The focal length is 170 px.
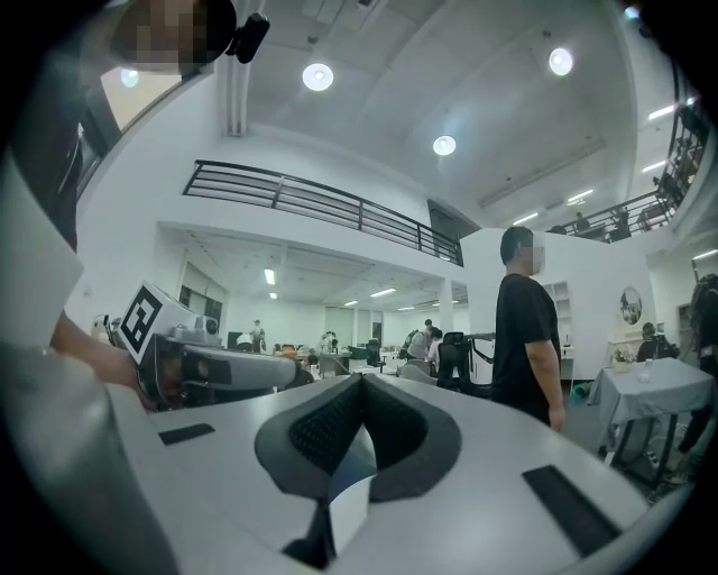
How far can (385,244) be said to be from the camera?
333.3 centimetres

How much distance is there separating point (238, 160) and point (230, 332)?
6.481 metres

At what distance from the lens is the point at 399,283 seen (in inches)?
199.01

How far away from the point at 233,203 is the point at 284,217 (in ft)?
3.066

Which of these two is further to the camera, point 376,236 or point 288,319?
point 288,319

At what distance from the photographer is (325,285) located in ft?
18.050

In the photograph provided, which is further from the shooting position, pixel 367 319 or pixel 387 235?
pixel 367 319

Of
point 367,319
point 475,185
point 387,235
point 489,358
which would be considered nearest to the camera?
point 489,358

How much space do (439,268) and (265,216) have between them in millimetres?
3891

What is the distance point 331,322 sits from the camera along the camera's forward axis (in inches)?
313.04

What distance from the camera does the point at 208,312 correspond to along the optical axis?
15.820 feet

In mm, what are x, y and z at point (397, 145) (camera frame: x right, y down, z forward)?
(1151, -4391, 4201)

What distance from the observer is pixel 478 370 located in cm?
270.4

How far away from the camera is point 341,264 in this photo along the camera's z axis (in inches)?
153.98

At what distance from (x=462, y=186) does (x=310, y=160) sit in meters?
5.806

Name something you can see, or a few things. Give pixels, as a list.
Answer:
- tea bag (351, 501)

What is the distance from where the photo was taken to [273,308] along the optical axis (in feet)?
23.264

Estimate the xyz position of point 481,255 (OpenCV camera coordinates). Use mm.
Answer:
(3469, -963, 4179)
